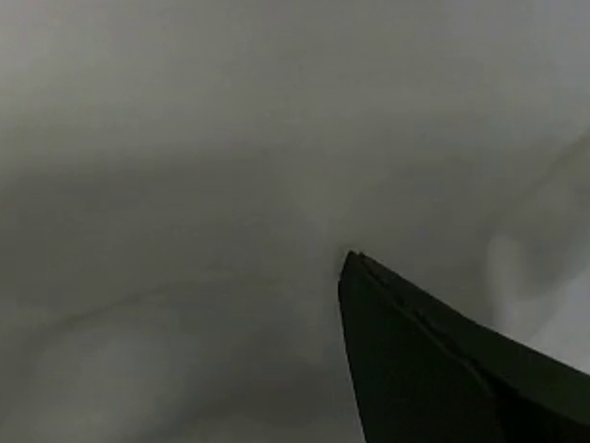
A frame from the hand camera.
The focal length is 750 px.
Input: Let me know the depth of the point at 337,295.
A) 7 inches
B) 4 inches
C) 2 inches
D) 12 inches
Output: A
Input: What's the range from the camera to the point at 367,220?
A) 6 inches
B) 14 inches
Output: A
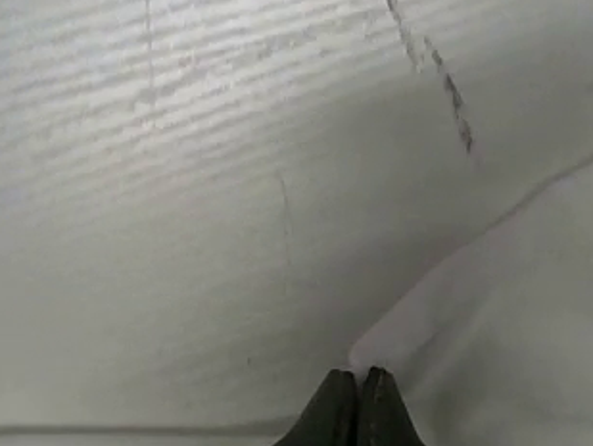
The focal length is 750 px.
Input: Let me know the depth of the point at 367,346.
A) 4 inches
B) 6 inches
Output: B
Input: What's the range from the camera to the point at 231,235?
A) 9 inches
B) 6 inches
Output: B
